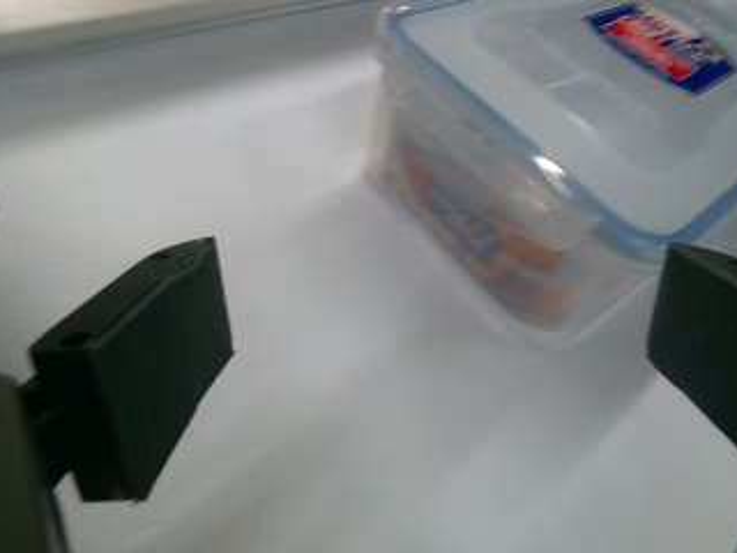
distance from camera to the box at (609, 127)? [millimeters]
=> 148 millimeters
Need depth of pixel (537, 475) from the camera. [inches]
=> 5.9 inches
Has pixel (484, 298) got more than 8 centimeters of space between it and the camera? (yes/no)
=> Yes
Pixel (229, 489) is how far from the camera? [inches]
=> 5.4 inches
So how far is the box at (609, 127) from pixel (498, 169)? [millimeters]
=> 37 millimeters
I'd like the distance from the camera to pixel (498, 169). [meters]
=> 0.151 meters
